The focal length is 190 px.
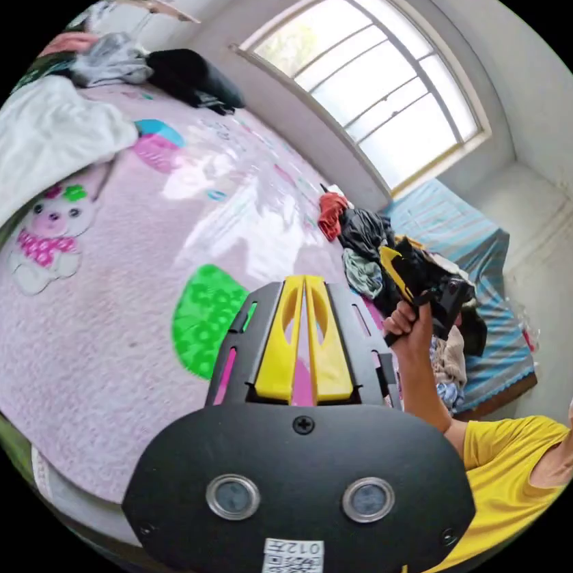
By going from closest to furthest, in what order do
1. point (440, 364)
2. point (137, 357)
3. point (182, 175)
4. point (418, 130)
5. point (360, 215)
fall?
point (137, 357) < point (182, 175) < point (440, 364) < point (360, 215) < point (418, 130)

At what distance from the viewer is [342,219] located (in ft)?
3.525

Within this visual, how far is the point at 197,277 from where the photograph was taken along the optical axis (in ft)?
0.911

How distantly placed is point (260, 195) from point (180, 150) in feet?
0.973

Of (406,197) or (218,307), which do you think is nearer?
(218,307)

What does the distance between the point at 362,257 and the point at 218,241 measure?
2.552 ft

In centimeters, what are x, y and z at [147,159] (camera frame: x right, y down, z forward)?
(-31.3, -27.6, 30.7)

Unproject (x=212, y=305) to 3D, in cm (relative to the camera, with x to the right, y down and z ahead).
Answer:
(-10.9, 2.8, 27.2)

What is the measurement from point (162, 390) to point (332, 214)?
972 mm

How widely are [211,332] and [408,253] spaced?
52.10 inches

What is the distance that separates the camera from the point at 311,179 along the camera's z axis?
145.5 centimetres

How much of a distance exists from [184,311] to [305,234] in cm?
55.0

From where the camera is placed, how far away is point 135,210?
0.243m

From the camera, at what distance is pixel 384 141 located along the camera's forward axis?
75.43 inches

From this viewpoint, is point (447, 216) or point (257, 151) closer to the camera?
point (257, 151)

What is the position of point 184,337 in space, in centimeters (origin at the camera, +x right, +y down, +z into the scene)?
(-12.7, 6.3, 21.7)

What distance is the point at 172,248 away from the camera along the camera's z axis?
0.881 ft

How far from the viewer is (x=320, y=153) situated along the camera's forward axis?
2.061m

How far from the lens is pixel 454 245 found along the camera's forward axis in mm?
1361

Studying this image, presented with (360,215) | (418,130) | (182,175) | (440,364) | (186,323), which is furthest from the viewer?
(418,130)

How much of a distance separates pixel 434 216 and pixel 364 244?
1.496 meters

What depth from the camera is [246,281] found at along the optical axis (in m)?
0.353

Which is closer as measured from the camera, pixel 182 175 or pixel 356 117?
pixel 182 175
